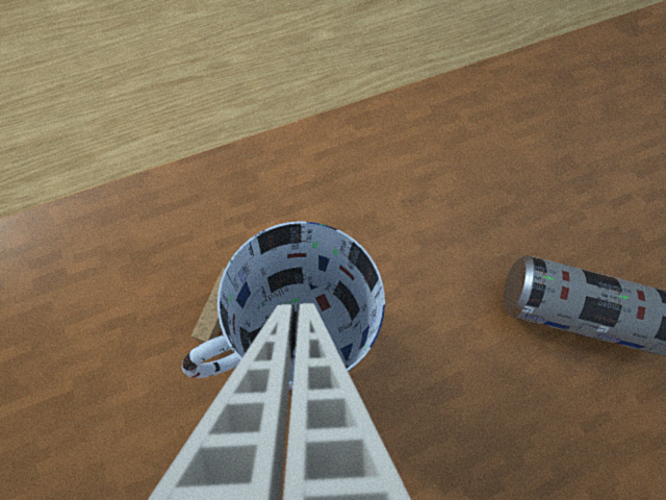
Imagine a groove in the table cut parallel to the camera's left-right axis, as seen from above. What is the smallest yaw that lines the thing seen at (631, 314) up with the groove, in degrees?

14

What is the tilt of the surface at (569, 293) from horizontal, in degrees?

12

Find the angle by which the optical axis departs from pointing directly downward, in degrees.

20

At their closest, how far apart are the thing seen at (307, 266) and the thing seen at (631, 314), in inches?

4.9

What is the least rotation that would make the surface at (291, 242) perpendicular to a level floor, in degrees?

1

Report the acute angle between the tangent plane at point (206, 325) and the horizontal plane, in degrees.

1

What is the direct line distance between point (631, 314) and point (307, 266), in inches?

10.0

